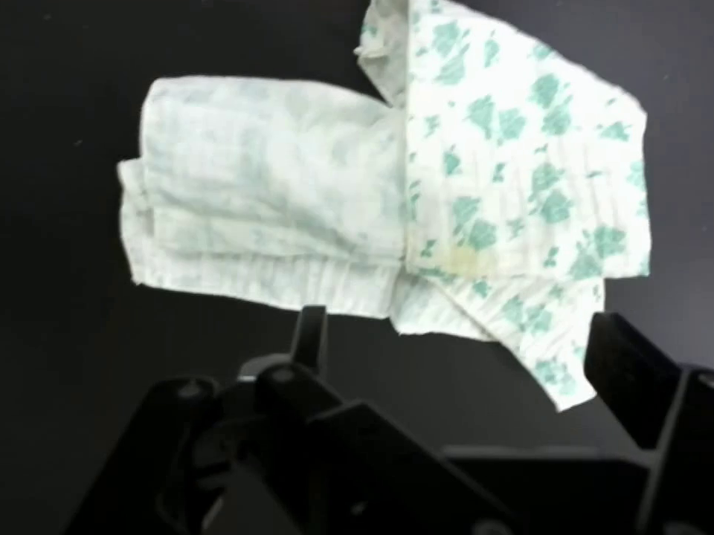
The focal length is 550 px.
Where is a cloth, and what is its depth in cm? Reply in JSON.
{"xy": [436, 210], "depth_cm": 24.9}
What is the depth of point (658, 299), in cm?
30.6
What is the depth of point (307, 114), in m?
0.251
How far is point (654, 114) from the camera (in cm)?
26.5
